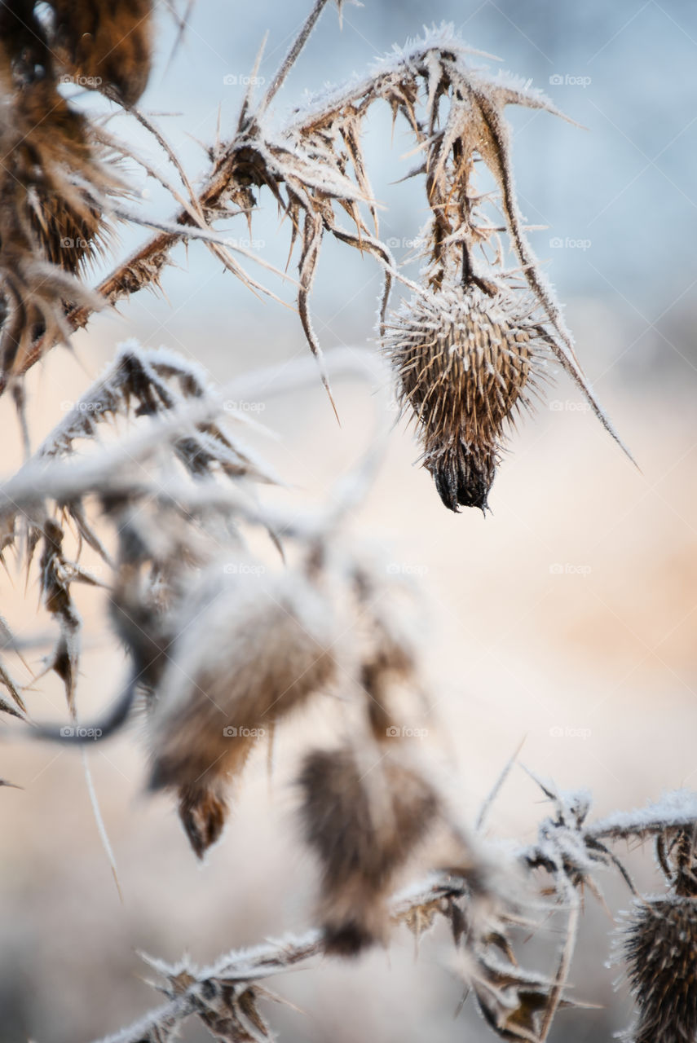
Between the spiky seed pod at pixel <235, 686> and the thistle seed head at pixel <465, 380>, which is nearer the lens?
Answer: the spiky seed pod
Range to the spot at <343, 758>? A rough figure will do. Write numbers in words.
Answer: eighty-one millimetres
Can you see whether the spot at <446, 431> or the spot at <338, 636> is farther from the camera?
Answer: the spot at <446, 431>
